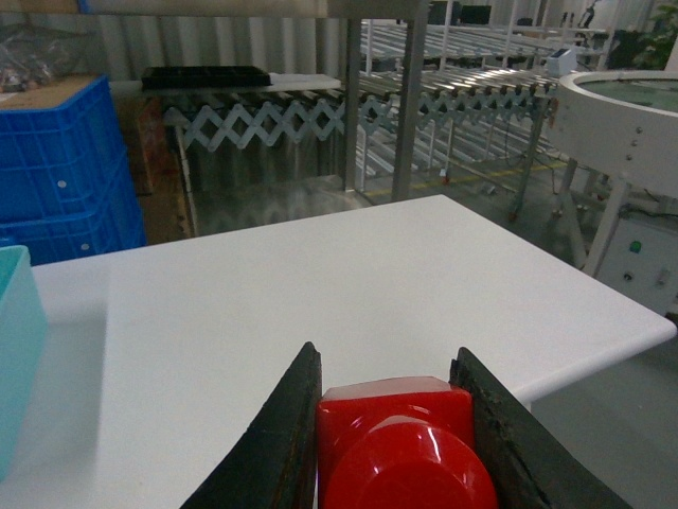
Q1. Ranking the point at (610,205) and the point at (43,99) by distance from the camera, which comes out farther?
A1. The point at (610,205).

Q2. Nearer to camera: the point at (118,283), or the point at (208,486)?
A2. The point at (208,486).

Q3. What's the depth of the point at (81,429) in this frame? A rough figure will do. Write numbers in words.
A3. Fifteen inches.

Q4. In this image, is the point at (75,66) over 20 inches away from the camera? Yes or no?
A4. Yes.

